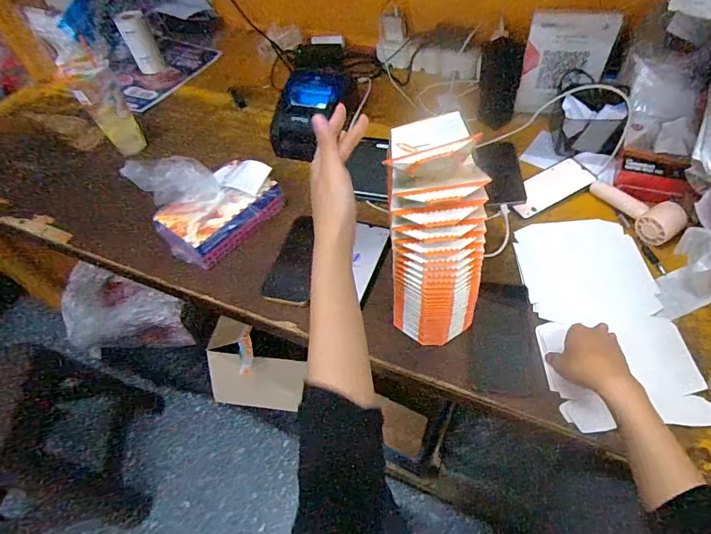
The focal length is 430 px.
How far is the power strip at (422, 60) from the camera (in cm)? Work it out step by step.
Edge pixels: (376, 53), (480, 66)
Actual size ≈ 24.1 cm
Size in pixels = √((480 − 376)² + (66 − 53)²) = 105 px
Depth = focal length × actual size / size in pixels = 430 × 24.1 / 105 = 98.7 cm
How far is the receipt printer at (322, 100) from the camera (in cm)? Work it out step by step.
Edge pixels: (310, 68), (310, 162)
Actual size ≈ 18.9 cm
Size in pixels = 162 − 68 = 94 px
Depth = focal length × actual size / size in pixels = 430 × 18.9 / 94 = 86.5 cm
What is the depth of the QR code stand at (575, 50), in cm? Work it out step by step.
Edge pixels: (515, 112), (622, 14)
Actual size ≈ 26.2 cm
Size in pixels = √((622 − 515)² + (112 − 14)²) = 145 px
Depth = focal length × actual size / size in pixels = 430 × 26.2 / 145 = 77.7 cm
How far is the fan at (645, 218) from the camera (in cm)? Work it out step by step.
Edge pixels: (589, 191), (688, 220)
Actual size ≈ 16.3 cm
Size in pixels = √((688 − 589)² + (220 − 191)²) = 103 px
Depth = focal length × actual size / size in pixels = 430 × 16.3 / 103 = 68.0 cm
